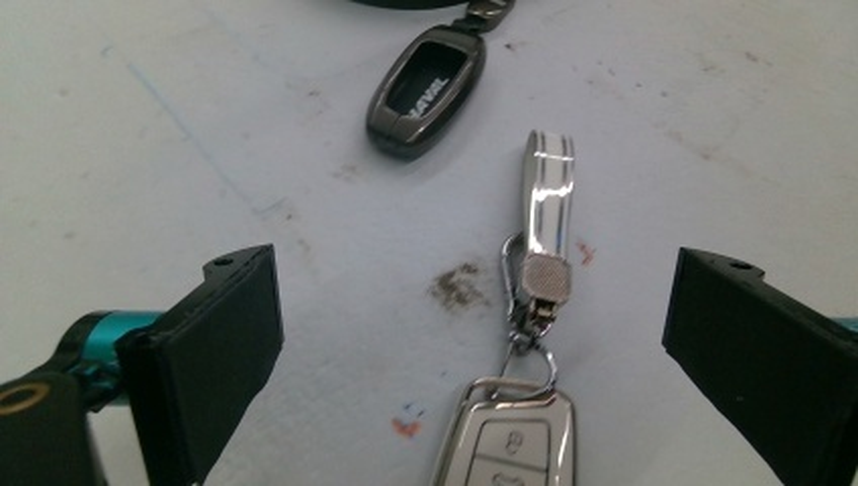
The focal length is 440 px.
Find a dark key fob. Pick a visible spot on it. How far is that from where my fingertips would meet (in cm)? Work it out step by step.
Where the fingertips would meet: at (466, 271), depth: about 11.4 cm
Dark key fob: at (434, 75), depth: about 20.9 cm
Ahead = object depth - fingertip depth = 20.9 - 11.4 = 9.5 cm
Right of the fingertips: about -0.7 cm
Down from the fingertips: about -8.7 cm
Straight-line distance = sqrt(ahead^2 + right^2 + down^2) = sqrt(9.5^2 + (-0.7)^2 + (-8.7)^2) = 12.9 cm
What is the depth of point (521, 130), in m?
0.215
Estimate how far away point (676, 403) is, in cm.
15.0
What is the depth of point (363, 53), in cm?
24.0
